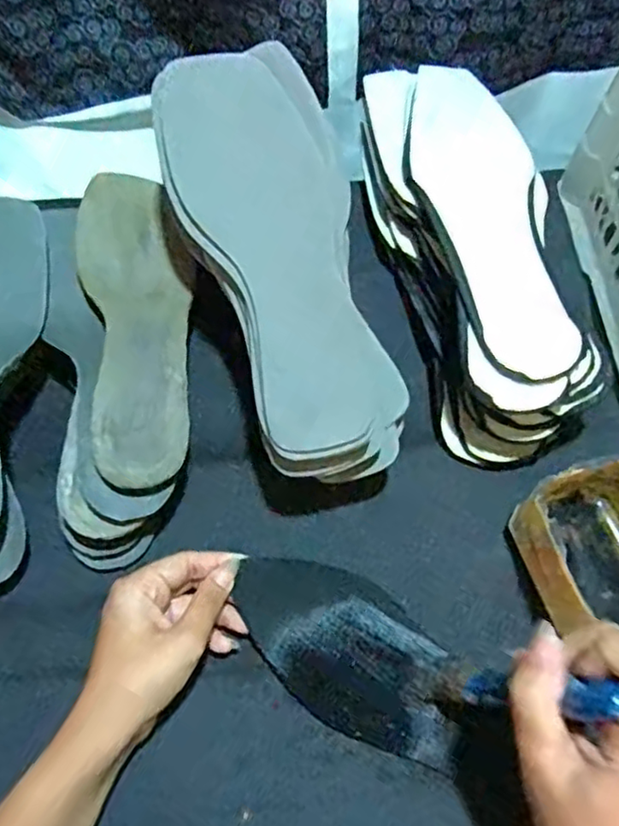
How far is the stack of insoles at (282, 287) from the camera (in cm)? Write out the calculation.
Edges: (213, 55), (351, 469)
Actual span ≈ 25.7 cm
Apparent span = √((351 − 213)² + (469 − 55)²) = 436 px
Focal length ≈ 640 px
Depth = focal length × actual span / apparent span = 640 × 25.7 / 436 = 37.7 cm
